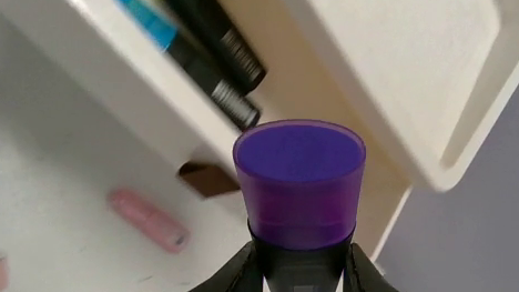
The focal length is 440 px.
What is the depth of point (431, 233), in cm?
59.8
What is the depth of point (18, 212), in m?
0.34
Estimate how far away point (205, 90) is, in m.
0.25
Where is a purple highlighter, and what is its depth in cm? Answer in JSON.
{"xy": [301, 168], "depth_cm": 10.3}
